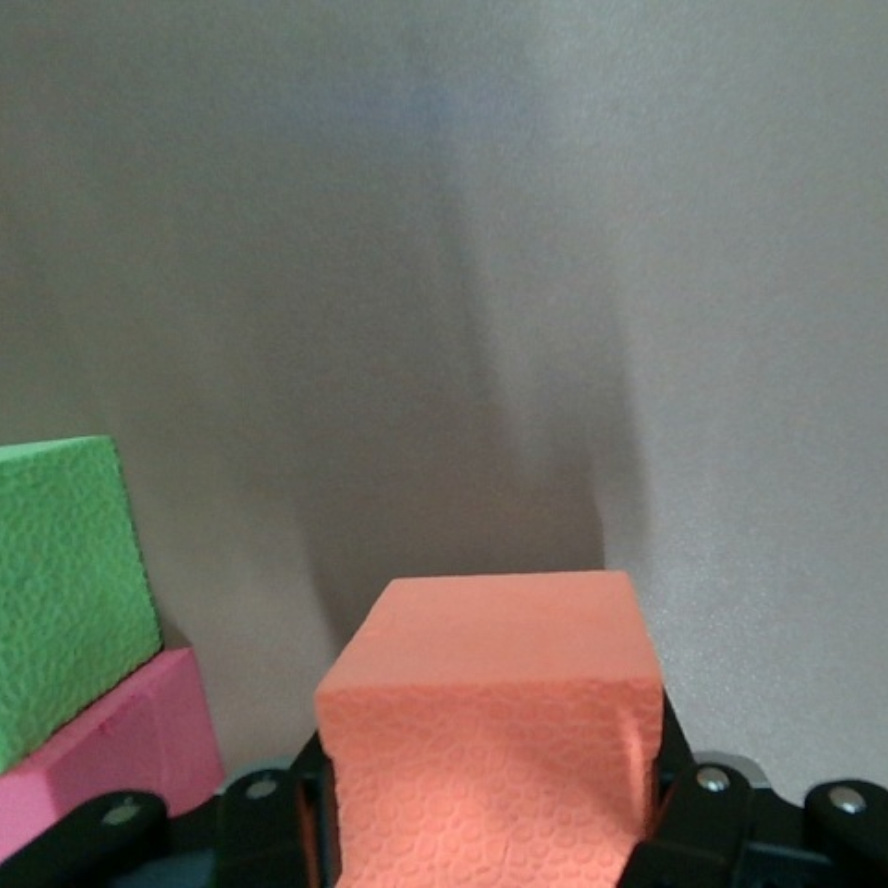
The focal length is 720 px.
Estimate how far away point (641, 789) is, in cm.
11.9
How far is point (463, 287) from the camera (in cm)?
18.7
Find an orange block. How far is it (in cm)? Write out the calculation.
Location: (489, 703)
Endpoints: (320, 729), (659, 729)
Span in the image = 659 - 320 = 339 px
Actual span ≈ 5.7 cm
Distance = focal length × actual span / span in the image = 720 × 5.7 / 339 = 12.1 cm
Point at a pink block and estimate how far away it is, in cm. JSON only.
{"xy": [145, 739], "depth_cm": 16.8}
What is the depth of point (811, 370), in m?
0.192
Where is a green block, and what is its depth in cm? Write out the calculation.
Location: (58, 620)
Endpoints: (59, 441), (59, 726)
Span in the image = 726 - 441 = 285 px
Actual span ≈ 6.4 cm
Distance = focal length × actual span / span in the image = 720 × 6.4 / 285 = 16.2 cm
